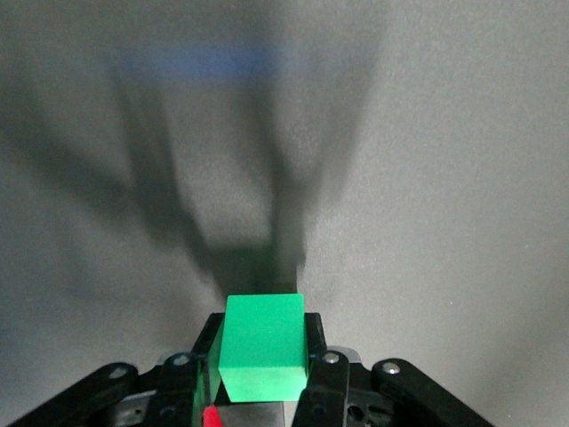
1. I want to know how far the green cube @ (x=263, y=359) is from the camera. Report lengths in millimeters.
128mm.
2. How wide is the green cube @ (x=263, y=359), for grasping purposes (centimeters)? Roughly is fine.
3cm.
